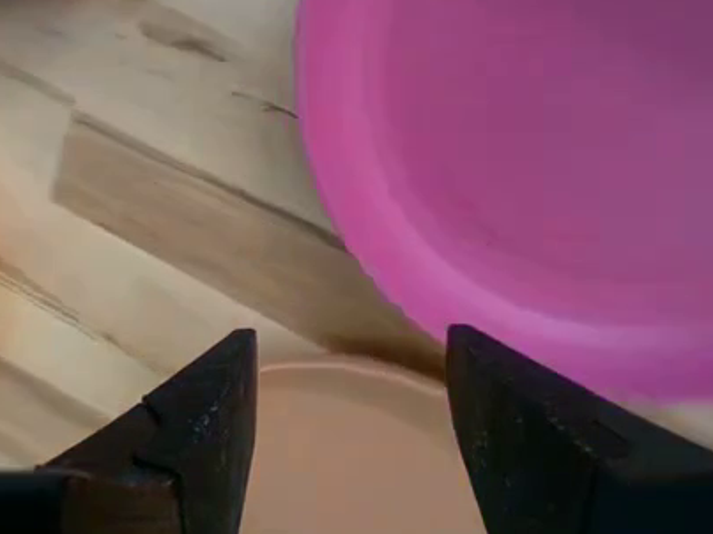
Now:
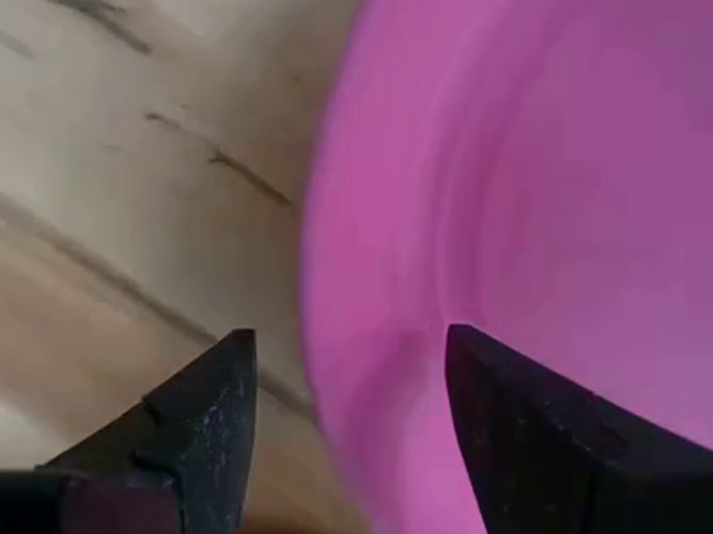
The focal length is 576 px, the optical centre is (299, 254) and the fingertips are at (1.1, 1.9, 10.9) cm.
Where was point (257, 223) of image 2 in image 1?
[296, 137]
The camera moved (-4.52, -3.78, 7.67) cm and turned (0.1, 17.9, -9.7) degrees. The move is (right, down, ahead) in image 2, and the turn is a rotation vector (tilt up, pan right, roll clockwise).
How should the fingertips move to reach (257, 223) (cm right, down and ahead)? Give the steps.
In image 1: (296, 137)
Lens distortion: small
Without the rotation = (296, 137) rotated by (-0.1, -17.9, 9.7) degrees = (132, 118)
Disparity in x = 132 - 257 = -125 px
Pixels from centre = 132 - 299 = -167 px
Depth = (focal length * move right - pixels from centre * move ahead) / disparity = (576 * (-4.52) - (-167) * 7.67) / (-125) = (-2603.52 - (-1280.89)) / (-125) = -1322.63 / (-125) = 10.6 cm
Right of the camera = (x - centre x) * depth / focal length = (257 - 299) * 10.6 / 576 = -0.8 cm
Down from the camera = (y - centre y) * depth / focal length = (223 - 254) * 10.6 / 576 = -0.6 cm
Offset = (right, down, depth) - fingertips = (-0.8, -0.6, 10.6) - (1.1, 1.9, 10.9) = (-1.9, -2.5, -0.3) cm
Between the fingers? no
